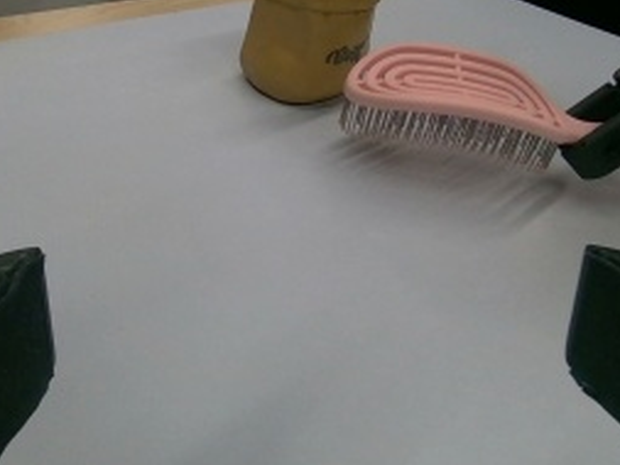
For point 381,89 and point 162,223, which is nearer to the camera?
point 162,223

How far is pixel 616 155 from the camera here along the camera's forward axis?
286 mm

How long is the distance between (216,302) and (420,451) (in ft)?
0.295

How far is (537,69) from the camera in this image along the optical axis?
18.43 inches

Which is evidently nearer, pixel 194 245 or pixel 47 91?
pixel 194 245

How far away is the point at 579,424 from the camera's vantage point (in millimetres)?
198

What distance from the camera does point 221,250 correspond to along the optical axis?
23.1 cm

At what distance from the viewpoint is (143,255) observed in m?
0.219

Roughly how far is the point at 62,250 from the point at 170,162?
0.266ft

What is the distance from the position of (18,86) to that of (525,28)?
474mm

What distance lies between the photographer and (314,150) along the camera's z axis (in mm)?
308

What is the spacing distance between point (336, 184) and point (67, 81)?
0.184 metres

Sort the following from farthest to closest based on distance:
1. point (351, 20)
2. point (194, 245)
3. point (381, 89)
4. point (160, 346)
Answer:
point (351, 20), point (381, 89), point (194, 245), point (160, 346)

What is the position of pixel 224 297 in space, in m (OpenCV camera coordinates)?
(-0.035, 0.026, 0.210)

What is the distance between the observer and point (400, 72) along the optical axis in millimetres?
302

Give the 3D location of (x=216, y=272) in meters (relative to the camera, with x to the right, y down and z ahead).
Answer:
(-0.039, 0.017, 0.220)

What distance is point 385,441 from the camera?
0.177 metres
